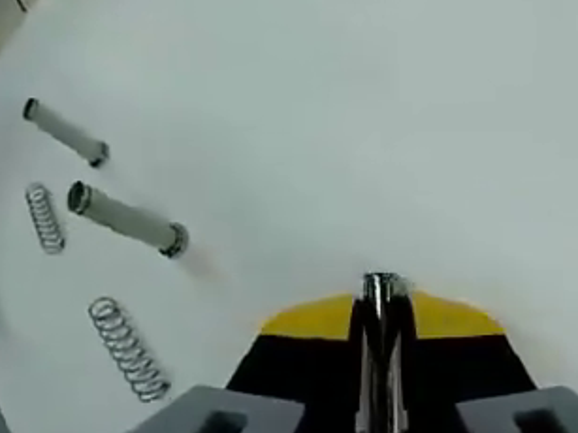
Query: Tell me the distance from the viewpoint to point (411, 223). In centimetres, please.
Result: roughly 13.6 cm
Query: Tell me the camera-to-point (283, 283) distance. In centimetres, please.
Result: roughly 15.0 cm
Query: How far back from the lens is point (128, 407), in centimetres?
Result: roughly 16.4 cm
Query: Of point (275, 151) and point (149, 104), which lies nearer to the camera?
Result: point (275, 151)
